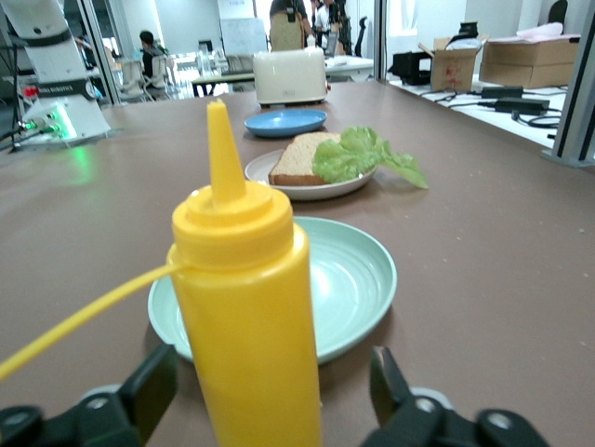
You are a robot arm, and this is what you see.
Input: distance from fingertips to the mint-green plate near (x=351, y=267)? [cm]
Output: 17.3 centimetres.
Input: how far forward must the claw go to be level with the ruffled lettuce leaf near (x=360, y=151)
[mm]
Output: 383 millimetres.
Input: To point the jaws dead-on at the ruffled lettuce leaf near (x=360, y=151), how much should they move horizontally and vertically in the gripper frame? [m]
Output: Right 0.104 metres / up 0.125 metres.
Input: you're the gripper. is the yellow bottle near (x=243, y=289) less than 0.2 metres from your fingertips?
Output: Yep.
